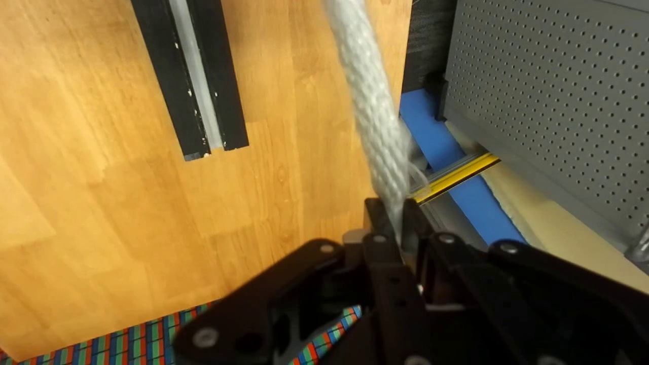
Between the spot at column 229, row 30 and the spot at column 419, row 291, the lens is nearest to the spot at column 419, row 291.
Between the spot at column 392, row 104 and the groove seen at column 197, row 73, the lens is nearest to the spot at column 392, row 104.
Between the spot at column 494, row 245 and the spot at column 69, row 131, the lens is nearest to the spot at column 494, row 245.
